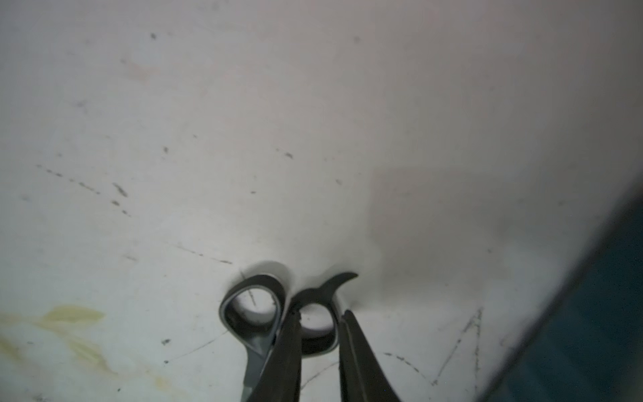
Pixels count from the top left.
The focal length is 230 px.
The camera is 8 cm above the tabletop.
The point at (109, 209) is 0 cm above the tabletop.
